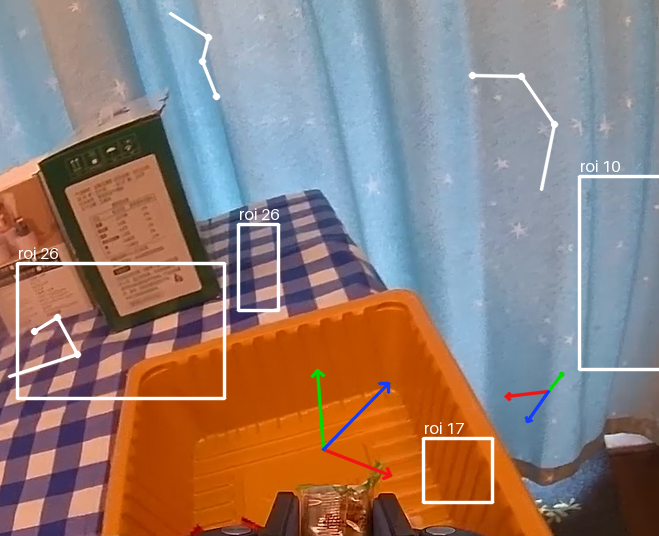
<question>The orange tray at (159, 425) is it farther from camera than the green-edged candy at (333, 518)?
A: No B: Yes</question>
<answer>B</answer>
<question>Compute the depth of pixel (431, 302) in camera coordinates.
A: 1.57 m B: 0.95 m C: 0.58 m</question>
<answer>B</answer>
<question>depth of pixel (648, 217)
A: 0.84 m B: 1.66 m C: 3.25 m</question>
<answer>A</answer>
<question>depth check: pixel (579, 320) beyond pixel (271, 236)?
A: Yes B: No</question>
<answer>A</answer>
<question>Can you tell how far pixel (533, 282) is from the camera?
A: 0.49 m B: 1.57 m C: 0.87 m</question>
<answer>C</answer>
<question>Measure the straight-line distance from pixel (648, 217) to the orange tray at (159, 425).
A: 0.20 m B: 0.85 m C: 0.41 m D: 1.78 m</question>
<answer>B</answer>
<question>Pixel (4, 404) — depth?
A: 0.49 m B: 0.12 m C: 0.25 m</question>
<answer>A</answer>
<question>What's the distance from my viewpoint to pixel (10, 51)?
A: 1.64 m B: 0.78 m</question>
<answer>B</answer>
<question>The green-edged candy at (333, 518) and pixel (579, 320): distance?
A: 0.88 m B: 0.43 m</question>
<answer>A</answer>
